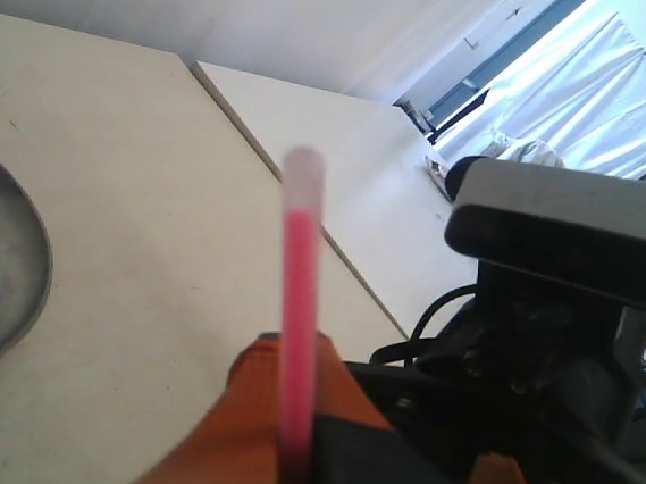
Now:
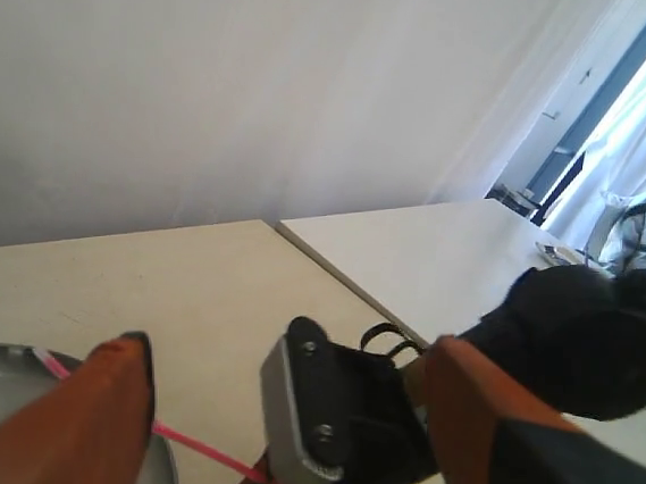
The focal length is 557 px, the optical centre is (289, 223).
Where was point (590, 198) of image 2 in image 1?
[481, 132]
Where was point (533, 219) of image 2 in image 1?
[427, 138]
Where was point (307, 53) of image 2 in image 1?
out of view
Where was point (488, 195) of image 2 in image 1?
[396, 104]
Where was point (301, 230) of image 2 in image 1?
[216, 77]
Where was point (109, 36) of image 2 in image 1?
out of view
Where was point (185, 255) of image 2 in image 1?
[90, 64]
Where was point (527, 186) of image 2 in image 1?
[429, 108]
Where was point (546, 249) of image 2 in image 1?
[432, 165]
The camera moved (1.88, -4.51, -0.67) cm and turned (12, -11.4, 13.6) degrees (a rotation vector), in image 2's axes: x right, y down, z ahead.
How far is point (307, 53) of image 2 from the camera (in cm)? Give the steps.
Same point in image 1: out of view, so can't triangulate
Estimated depth ≈ 97.7 cm
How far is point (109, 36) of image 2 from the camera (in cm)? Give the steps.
Same point in image 1: out of view, so can't triangulate
Estimated depth ≈ 70.4 cm
